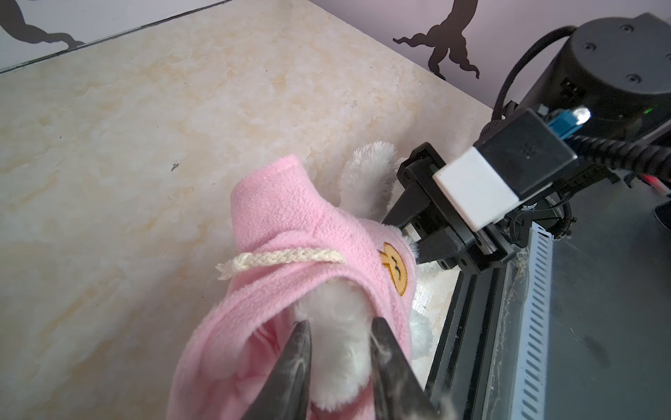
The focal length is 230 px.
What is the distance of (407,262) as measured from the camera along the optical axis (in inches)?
5.97

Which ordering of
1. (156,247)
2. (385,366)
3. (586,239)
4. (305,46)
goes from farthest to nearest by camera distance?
1. (305,46)
2. (586,239)
3. (156,247)
4. (385,366)

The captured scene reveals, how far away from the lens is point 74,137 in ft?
1.043

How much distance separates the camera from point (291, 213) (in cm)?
11.6

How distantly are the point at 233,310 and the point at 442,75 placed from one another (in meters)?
0.758

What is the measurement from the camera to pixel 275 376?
0.208ft

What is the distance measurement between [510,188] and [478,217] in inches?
0.65

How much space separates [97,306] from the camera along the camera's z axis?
0.236 meters

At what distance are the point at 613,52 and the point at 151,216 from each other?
1.400 ft

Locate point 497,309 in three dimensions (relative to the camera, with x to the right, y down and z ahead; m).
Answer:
(0.216, 0.140, 0.321)

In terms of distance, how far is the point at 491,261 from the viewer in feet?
0.561

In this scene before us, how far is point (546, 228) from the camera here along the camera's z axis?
16.16 inches

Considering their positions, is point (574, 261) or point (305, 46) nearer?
point (574, 261)

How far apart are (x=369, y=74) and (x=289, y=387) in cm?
58.1

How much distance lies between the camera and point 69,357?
214 mm

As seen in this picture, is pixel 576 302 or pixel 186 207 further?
pixel 576 302

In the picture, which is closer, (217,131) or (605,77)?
(605,77)

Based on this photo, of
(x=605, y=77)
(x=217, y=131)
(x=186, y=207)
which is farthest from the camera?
(x=217, y=131)

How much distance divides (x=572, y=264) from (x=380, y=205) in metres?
0.404

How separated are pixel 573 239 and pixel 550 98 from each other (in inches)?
15.97

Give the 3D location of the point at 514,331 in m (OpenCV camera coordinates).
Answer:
(0.230, 0.162, 0.309)

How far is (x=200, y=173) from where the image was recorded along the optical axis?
0.331 metres

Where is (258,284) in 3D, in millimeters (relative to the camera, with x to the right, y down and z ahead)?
(-32, 31, 93)
